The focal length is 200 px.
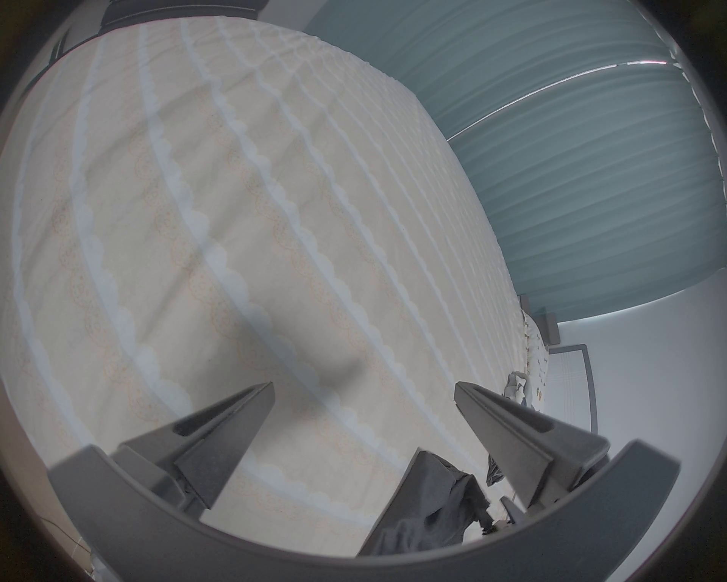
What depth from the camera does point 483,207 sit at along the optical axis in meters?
1.185

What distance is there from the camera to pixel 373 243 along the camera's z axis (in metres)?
0.231

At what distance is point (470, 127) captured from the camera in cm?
91.6

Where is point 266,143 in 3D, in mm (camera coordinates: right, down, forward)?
(-97, -148, 158)

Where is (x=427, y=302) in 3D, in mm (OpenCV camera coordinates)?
(97, 18, 283)

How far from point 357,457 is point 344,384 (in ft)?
0.255

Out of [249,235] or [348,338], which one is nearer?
[249,235]

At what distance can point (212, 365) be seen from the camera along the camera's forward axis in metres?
0.103

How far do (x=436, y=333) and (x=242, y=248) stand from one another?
10.59 inches

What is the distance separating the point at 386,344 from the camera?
209mm

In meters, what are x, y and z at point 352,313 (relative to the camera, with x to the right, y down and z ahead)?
(-0.010, 0.022, 0.188)

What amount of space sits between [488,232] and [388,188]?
810 millimetres

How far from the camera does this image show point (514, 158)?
2.914 feet

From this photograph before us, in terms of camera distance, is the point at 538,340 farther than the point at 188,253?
Yes

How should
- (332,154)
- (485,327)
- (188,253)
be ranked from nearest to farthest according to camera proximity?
(188,253)
(332,154)
(485,327)

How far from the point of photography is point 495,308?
57.1cm

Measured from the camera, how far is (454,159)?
785 millimetres

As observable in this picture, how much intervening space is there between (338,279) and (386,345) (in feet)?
0.292

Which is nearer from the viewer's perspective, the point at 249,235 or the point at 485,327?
the point at 249,235

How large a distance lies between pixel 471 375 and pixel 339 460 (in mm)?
319

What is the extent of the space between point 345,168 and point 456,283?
295mm

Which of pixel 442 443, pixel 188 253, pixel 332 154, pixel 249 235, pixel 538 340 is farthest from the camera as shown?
pixel 538 340

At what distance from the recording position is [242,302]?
0.126 m
